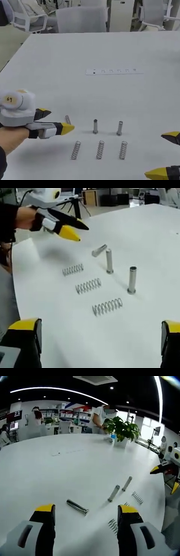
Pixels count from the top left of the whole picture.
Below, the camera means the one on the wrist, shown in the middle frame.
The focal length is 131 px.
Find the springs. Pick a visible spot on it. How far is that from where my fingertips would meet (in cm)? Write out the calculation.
Where the fingertips would meet: pixel (102, 325), depth ~ 12.5 cm
Springs: pixel (88, 285), depth ~ 27.6 cm
Ahead = object depth - fingertip depth = 27.6 - 12.5 = 15.1 cm
Right of the fingertips ~ -2.6 cm
Down from the fingertips ~ -1.9 cm
Distance = sqrt(ahead**2 + right**2 + down**2) = sqrt(15.1**2 + (-2.6)**2 + (-1.9)**2) = 15.4 cm
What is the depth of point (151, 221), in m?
0.605
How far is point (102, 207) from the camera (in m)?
4.543
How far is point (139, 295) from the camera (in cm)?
23.7
